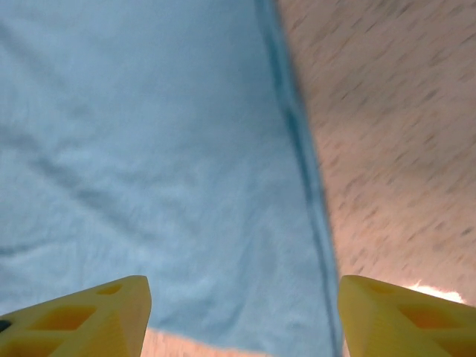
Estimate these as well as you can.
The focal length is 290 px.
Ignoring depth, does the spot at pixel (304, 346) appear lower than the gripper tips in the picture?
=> Yes.
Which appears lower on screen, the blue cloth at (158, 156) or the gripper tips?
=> The gripper tips.
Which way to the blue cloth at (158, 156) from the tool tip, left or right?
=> Left.
